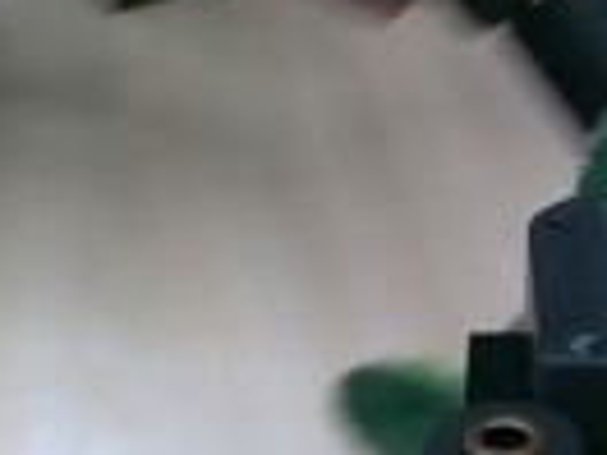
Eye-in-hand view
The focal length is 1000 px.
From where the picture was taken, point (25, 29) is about 15.2 inches away.
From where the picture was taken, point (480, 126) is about 11.9 inches away.
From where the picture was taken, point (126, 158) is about 13.0 inches away.
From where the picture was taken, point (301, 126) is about 12.6 inches away.
